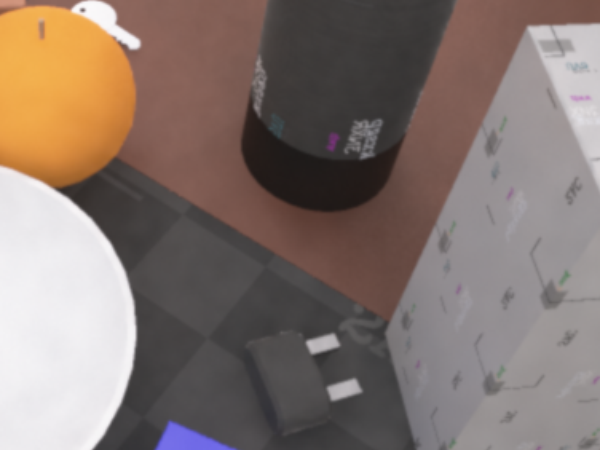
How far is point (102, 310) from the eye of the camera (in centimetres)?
42.8

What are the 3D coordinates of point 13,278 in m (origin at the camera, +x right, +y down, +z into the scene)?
(-0.122, 0.023, 0.450)

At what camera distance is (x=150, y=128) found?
0.522 metres

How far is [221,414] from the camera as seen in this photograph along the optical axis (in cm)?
44.2

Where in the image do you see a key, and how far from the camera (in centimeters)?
[107, 21], 55.5 centimeters

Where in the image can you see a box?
(596, 241)

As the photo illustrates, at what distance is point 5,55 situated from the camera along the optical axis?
17.18 inches

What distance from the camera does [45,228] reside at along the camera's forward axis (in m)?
0.445

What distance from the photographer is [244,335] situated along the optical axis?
0.465 m

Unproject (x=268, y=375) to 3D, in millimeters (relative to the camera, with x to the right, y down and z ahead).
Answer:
(-13, 60, 433)

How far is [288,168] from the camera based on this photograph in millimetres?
490

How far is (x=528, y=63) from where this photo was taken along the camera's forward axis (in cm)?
32.7
